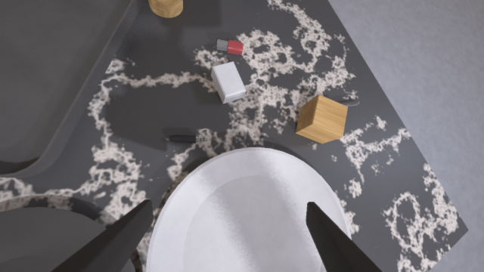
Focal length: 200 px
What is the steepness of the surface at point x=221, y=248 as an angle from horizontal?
Roughly 0°

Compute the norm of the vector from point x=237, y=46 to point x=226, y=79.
Roughly 6.2 cm

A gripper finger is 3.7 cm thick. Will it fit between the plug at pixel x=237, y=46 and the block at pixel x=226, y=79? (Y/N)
N

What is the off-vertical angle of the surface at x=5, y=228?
Roughly 80°

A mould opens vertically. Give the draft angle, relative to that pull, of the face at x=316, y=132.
Roughly 0°

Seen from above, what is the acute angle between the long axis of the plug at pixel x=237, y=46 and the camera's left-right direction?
Roughly 2°

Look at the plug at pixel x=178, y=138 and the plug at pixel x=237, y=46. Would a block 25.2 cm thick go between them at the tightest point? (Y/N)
N

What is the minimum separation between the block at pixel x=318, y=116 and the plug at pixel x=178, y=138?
Roughly 12.0 cm

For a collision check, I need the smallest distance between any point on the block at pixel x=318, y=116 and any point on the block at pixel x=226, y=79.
Roughly 8.5 cm

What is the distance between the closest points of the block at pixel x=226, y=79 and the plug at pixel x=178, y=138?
Roughly 5.2 cm

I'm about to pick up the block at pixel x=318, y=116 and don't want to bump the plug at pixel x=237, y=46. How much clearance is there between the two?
Roughly 11.4 cm

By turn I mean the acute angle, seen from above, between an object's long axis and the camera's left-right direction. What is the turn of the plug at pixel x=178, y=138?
Roughly 0°

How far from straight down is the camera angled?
Roughly 19°

